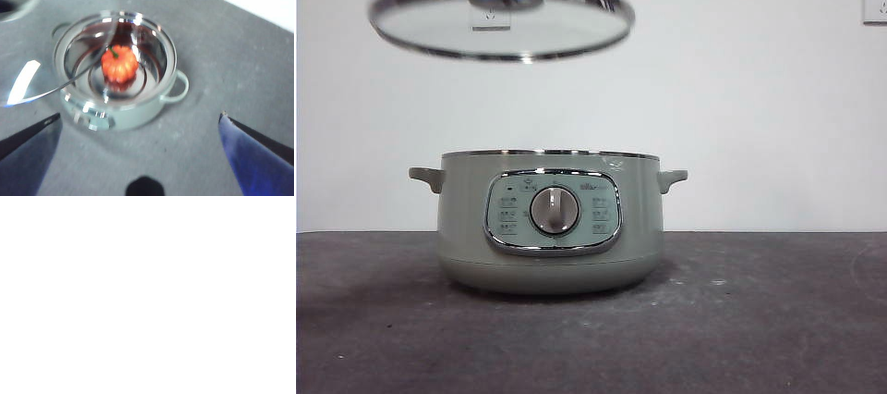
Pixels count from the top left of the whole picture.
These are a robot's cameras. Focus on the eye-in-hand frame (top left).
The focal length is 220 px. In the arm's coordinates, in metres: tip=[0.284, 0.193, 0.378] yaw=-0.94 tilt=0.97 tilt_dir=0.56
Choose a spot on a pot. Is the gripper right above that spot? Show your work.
Pot: pixel (128, 116)
Going straight down, the gripper lands at: (120, 193)
Gap right in the image ~ 0.003 m
Gap up in the image ~ 0.112 m
Image right, in the arm's axes = (cos(yaw), sin(yaw)) = (cos(-0.94), sin(-0.94)) = (0.590, -0.808)
Image up, in the arm's axes = (-sin(yaw), cos(yaw)) = (0.808, 0.590)
Move = gap right * image right + gap up * image up = 0.003 * (0.590, -0.808) + 0.112 * (0.808, 0.590) = (0.092, 0.064) m
Goal = tip + move = (0.284, 0.193) + (0.092, 0.064) = (0.376, 0.257) m
Length of the move = sqrt(0.092**2 + 0.064**2) = 0.112 m
Lined up (within 0.02 m)? 0.112 >= 0.02, so no
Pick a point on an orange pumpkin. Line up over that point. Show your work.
Orange pumpkin: pixel (120, 62)
Going straight down, the gripper lands at: (120, 193)
Gap right in the image ~ -0.018 m
Gap up in the image ~ 0.221 m
Image right, in the arm's axes = (cos(yaw), sin(yaw)) = (cos(-0.94), sin(-0.94)) = (0.590, -0.808)
Image up, in the arm's axes = (-sin(yaw), cos(yaw)) = (0.808, 0.590)
Move = gap right * image right + gap up * image up = -0.018 * (0.590, -0.808) + 0.221 * (0.808, 0.590) = (0.168, 0.145) m
Goal = tip + move = (0.284, 0.193) + (0.168, 0.145) = (0.452, 0.338) m
Length of the move = sqrt(0.168**2 + 0.145**2) = 0.222 m
Already lined up (within 0.02 m)? 0.222 >= 0.02, so no
